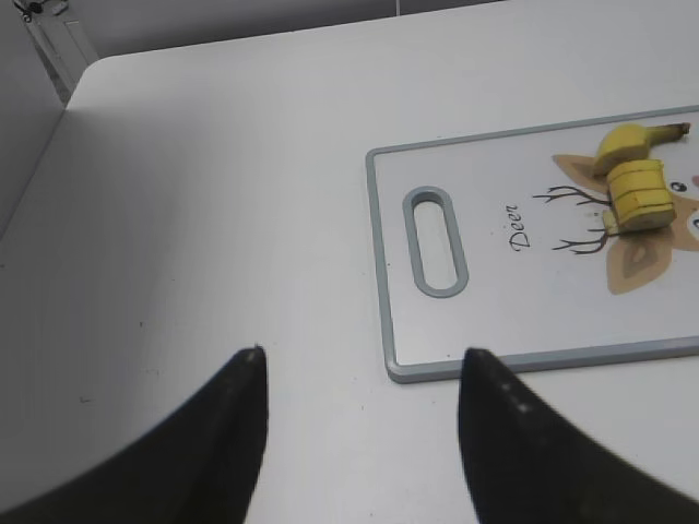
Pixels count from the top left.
From the jaws, how far left or right is the slices at [638, 192]? Reply in plain English. The side-to-side move that centers the gripper on the slices at [638, 192] is 19.7 centimetres to the right.
After going 50 centimetres forward, am I still short of the slices at [638, 192]? nope
